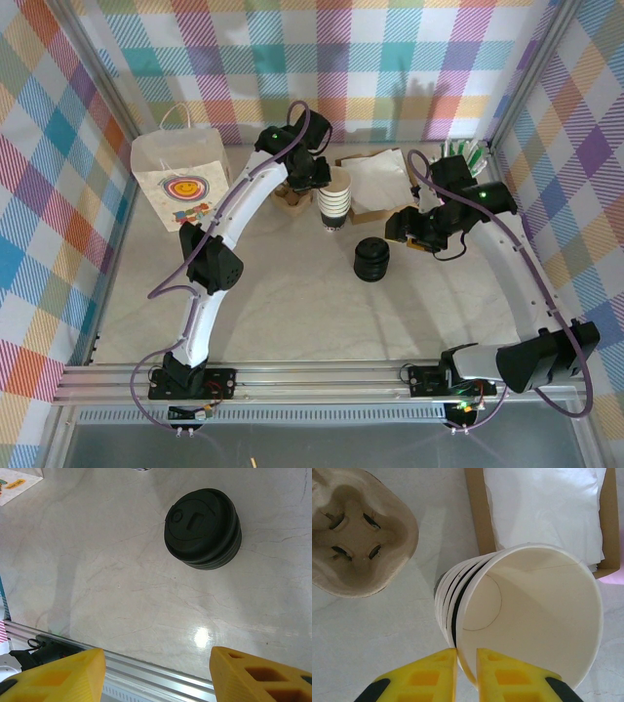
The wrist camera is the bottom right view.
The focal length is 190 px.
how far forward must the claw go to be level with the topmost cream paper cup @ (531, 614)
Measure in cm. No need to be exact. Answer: About 7 cm.
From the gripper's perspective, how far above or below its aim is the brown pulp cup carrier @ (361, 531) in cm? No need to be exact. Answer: 3 cm up.
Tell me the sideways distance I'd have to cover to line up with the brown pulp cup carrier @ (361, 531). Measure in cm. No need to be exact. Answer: 12 cm to the left.
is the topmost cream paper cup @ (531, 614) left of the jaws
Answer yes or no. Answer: No.
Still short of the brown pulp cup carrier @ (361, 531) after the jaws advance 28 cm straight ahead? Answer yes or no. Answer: No.
